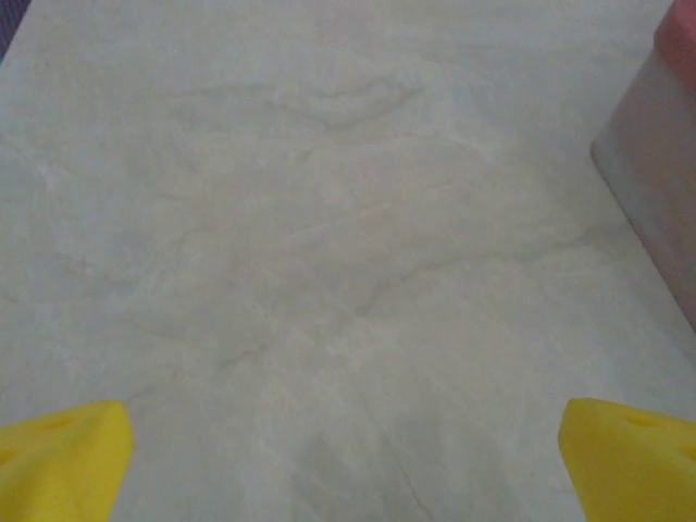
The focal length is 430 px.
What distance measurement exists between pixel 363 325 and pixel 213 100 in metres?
0.186

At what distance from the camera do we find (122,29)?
1.083ft

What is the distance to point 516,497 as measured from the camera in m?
0.175

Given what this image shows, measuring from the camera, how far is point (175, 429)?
20.6 cm

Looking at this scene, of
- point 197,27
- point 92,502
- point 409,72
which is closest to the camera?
point 92,502

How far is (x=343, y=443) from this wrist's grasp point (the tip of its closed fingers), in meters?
0.110

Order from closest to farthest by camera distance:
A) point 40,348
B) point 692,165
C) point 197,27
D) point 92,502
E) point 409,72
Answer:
point 92,502, point 692,165, point 40,348, point 409,72, point 197,27

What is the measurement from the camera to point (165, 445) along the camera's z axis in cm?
20.3

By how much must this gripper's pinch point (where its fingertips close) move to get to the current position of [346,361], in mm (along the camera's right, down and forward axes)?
(1, 13, 114)

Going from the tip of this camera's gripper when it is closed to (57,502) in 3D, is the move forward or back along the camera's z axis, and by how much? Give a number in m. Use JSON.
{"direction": "back", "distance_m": 0.021}

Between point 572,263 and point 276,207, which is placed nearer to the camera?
point 572,263

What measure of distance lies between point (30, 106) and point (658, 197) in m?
0.399

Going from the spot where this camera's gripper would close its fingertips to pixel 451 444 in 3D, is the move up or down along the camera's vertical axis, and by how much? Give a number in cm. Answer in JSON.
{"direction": "down", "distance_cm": 4.5}

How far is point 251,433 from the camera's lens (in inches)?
7.87

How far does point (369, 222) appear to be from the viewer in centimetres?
23.4

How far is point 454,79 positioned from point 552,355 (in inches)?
6.80

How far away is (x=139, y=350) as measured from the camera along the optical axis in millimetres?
224

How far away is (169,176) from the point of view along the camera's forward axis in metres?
0.266

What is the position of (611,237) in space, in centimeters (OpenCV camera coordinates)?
(13.5, -1.2, 21.1)

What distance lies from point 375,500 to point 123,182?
0.234 m

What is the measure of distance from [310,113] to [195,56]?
0.355 feet

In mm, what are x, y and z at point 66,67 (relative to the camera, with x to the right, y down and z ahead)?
(-209, -148, 321)

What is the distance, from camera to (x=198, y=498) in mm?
192

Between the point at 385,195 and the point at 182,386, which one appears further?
the point at 385,195

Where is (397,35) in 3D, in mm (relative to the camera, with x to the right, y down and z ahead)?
(37, -153, 285)

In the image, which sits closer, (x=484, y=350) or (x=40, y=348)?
(x=484, y=350)

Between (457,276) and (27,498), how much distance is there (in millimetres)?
186
